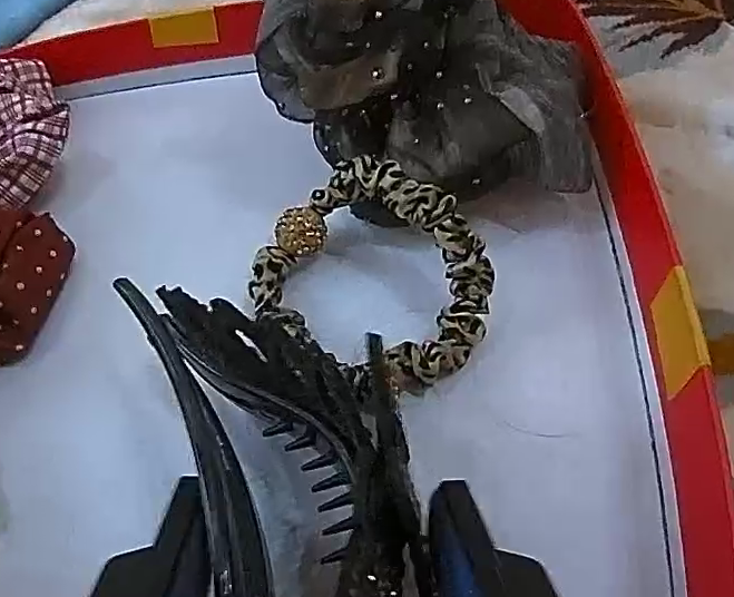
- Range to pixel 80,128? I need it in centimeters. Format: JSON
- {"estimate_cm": 23.1}
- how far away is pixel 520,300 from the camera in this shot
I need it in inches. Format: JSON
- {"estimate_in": 6.5}
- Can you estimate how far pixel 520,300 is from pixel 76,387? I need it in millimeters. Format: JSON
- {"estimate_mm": 115}
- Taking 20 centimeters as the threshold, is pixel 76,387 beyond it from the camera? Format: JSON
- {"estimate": false}
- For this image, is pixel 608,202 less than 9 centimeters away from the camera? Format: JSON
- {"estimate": false}
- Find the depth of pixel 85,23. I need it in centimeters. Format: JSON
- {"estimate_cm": 28.4}
